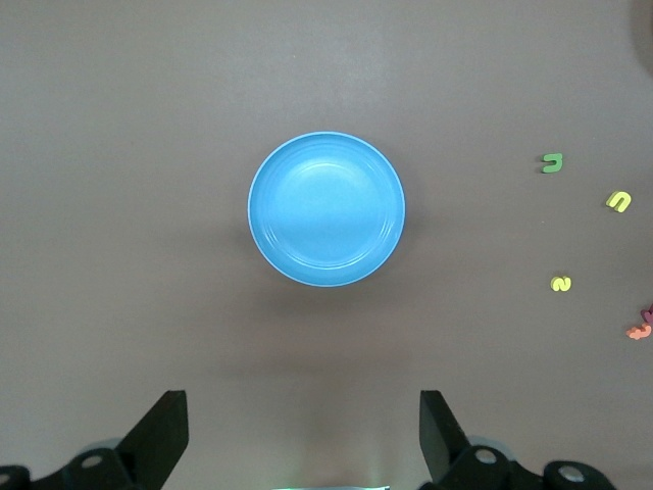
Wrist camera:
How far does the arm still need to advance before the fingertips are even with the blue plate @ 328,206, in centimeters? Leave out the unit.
35.9

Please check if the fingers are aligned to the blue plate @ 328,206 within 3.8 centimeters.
no

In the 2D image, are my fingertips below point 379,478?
no

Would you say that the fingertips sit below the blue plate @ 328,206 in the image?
yes

